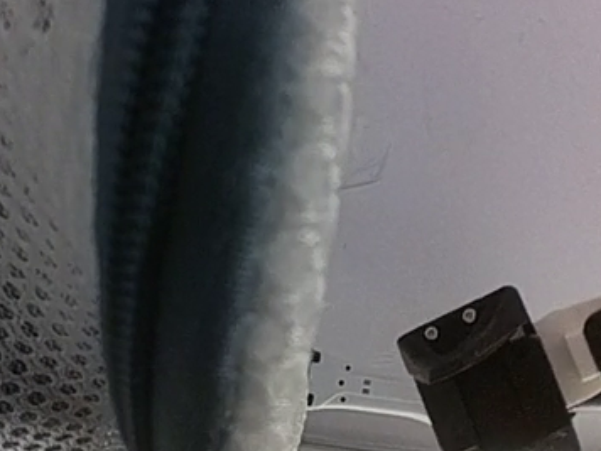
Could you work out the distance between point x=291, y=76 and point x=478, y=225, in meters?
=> 0.711m.
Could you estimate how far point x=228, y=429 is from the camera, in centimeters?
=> 6.7cm.
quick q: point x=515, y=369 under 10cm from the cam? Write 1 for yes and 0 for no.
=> 0
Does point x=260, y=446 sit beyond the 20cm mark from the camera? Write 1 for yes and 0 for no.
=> 0
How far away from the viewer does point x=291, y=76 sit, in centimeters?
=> 6.3cm.
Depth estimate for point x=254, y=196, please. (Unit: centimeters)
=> 6.5cm.
